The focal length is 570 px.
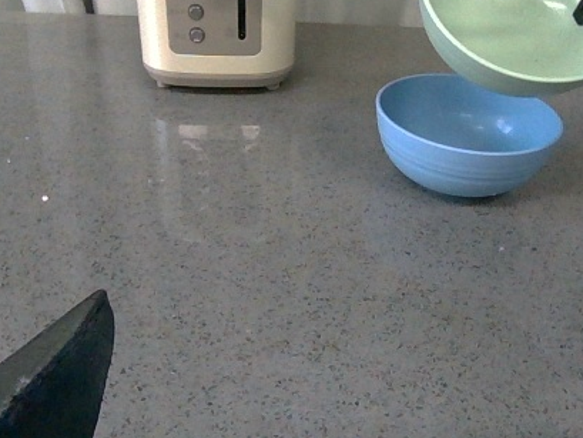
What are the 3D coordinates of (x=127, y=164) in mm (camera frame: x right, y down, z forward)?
(-127, -42, 440)

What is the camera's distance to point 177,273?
0.340m

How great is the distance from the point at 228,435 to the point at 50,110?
381 millimetres

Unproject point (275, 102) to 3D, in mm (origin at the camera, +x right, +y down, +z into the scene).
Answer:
(-15, -113, 544)

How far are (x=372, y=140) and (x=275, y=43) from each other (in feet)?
0.437

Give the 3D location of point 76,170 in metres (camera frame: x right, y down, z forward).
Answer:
(-0.164, -0.037, 0.431)

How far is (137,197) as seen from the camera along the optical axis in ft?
1.322

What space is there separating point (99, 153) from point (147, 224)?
111 millimetres

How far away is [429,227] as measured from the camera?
386mm

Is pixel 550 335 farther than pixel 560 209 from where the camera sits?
No

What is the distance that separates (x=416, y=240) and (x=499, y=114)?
0.518 feet

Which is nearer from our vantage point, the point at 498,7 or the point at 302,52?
the point at 498,7

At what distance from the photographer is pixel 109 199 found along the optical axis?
402 mm

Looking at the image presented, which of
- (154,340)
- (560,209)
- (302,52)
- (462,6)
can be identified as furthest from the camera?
(302,52)

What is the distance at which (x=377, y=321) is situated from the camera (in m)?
0.314

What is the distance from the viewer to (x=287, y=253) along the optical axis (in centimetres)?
35.9

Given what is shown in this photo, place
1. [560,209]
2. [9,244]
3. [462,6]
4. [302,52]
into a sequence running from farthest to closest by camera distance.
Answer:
[302,52] > [560,209] > [462,6] > [9,244]

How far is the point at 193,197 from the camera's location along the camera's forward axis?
15.97 inches

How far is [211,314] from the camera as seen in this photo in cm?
31.3

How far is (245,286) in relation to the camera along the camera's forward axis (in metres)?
0.333

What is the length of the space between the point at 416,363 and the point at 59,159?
31.4cm

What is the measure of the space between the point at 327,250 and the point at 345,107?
0.721 feet

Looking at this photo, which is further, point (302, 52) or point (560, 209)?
point (302, 52)
